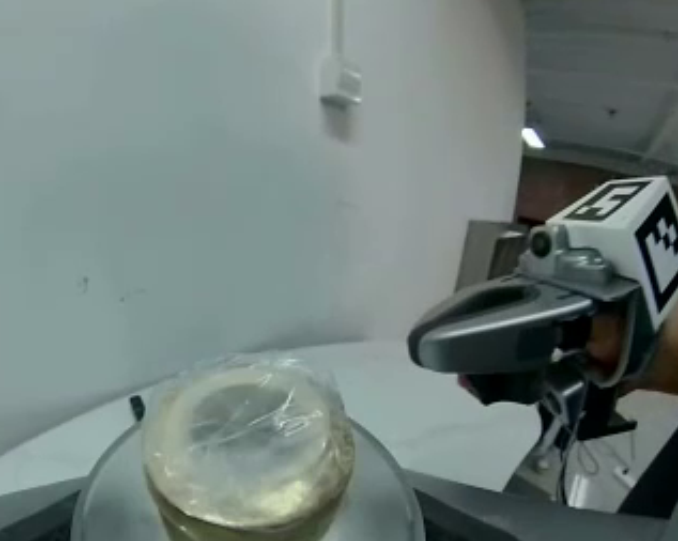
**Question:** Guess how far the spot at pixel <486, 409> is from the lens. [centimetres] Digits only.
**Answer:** 61.1

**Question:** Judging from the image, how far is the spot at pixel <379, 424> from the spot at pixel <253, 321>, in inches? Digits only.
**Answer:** 12.6

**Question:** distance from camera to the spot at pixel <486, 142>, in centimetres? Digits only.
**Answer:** 155.2

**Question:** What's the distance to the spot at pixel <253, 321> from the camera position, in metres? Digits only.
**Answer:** 0.648

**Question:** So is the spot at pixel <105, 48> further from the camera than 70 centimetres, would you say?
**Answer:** no

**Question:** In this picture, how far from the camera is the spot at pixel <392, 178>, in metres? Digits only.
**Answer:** 0.942

